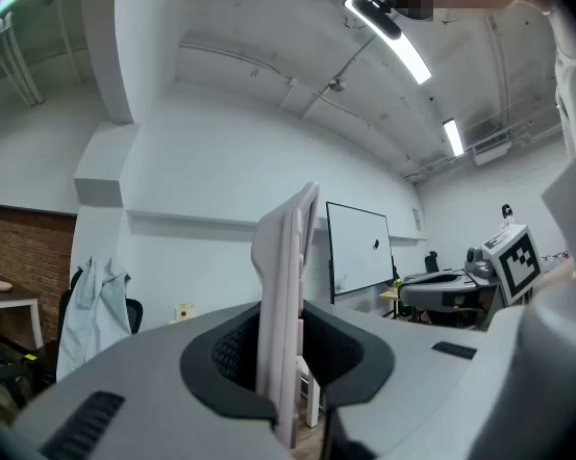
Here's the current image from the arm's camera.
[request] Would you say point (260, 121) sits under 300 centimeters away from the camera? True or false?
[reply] true
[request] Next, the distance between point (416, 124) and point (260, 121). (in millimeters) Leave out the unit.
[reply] 2811
